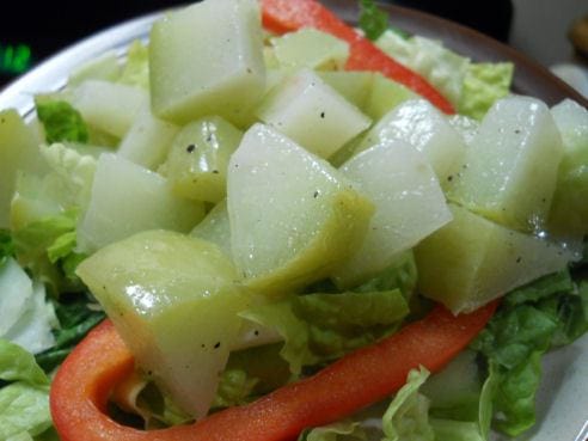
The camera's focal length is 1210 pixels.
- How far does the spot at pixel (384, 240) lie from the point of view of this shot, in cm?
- 19.0 cm
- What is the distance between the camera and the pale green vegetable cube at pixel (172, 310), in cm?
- 17.8 cm
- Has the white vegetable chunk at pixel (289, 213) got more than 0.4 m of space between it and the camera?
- no
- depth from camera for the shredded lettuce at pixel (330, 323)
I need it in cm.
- 19.2 cm
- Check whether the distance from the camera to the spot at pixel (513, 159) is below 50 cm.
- yes
